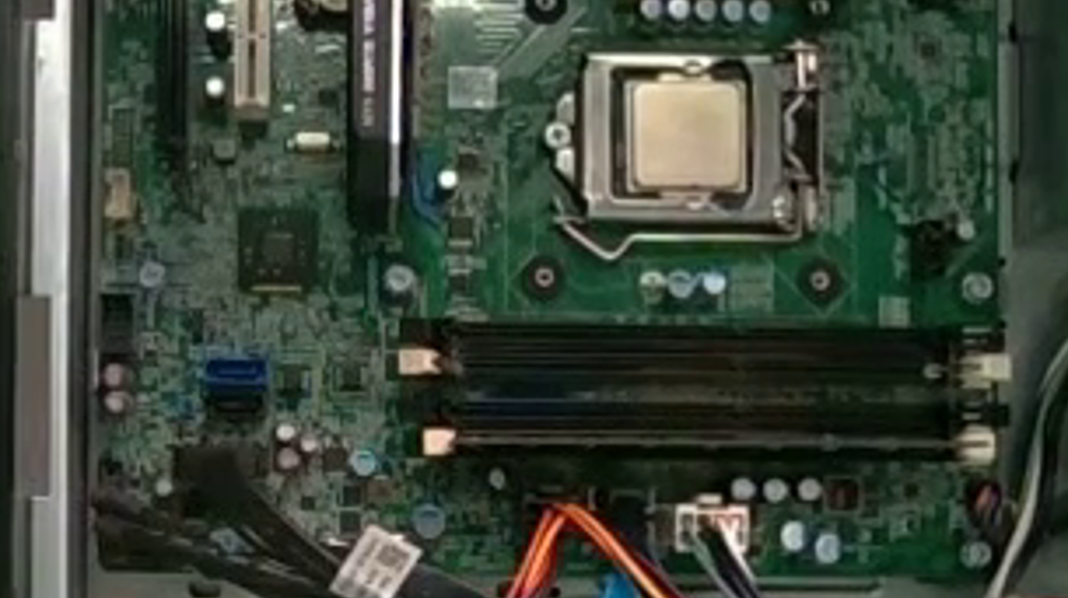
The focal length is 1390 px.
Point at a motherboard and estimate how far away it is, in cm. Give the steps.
Pixel: (551, 47)
Opposite edges: (100, 123), (997, 132)
Span in pixels = sqrt((997 - 100)^2 + (132 - 123)^2) = 897 px
Real span ≈ 24.3 cm
Distance from the camera = focal length * real span / span in pixels = 1390 * 24.3 / 897 = 37.7 cm
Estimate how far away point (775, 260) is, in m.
0.373
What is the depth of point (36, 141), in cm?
21.9
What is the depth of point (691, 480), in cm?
36.7
